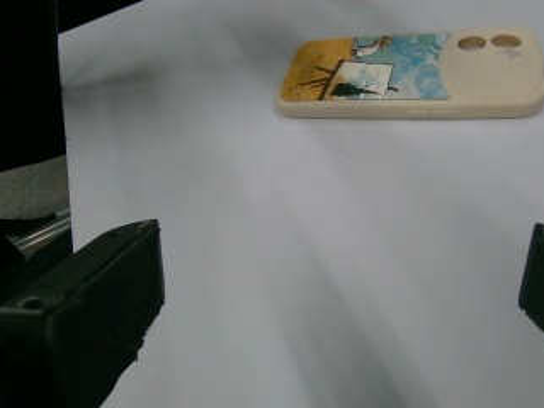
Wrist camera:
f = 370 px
The difference in camera distance, point <165, 196> minus point <543, 313>, is 177 mm.
From the lens, point <102, 39> is about 427 mm away.
Behind point <515, 67>, at a greater camera distance, sits point <90, 106>, by 132 mm.
Ranking point <267, 277> and point <289, 148> by depth, the farther comes out as point <289, 148>.
Seen from the camera, the phone case at <410, 77> lies at a depth of 232 mm.
